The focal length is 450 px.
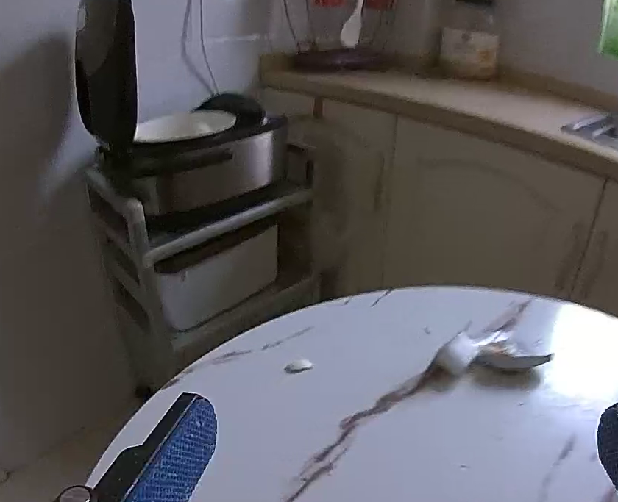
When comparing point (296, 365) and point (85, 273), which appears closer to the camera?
point (296, 365)

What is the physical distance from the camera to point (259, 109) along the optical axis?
97.9 cm

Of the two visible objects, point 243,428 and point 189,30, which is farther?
point 189,30

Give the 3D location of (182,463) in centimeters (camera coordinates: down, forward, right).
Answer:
(4.6, 9.4, -3.0)

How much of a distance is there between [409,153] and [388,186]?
0.333ft

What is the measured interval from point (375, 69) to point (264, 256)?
0.642m

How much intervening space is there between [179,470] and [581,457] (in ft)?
0.945

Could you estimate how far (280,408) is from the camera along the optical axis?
0.320 metres

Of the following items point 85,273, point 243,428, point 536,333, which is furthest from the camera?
point 85,273

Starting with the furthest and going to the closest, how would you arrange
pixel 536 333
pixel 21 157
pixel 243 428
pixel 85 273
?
pixel 85 273 → pixel 21 157 → pixel 536 333 → pixel 243 428

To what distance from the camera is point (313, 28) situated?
1243mm

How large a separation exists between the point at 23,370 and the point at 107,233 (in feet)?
1.578

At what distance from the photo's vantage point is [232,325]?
1.100 metres

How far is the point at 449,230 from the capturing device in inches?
38.07

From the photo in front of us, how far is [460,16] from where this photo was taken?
4.171 ft

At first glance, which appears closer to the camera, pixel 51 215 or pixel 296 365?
pixel 296 365

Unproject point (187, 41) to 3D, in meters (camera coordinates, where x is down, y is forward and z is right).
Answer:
(-0.535, 1.110, -0.333)

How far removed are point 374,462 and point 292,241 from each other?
94.7 cm

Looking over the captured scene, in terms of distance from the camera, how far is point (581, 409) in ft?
0.984

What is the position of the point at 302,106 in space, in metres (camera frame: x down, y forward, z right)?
(-0.377, 1.194, -0.027)

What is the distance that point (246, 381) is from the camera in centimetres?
34.4

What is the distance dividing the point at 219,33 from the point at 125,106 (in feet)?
1.644

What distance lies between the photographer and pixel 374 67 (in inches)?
51.19
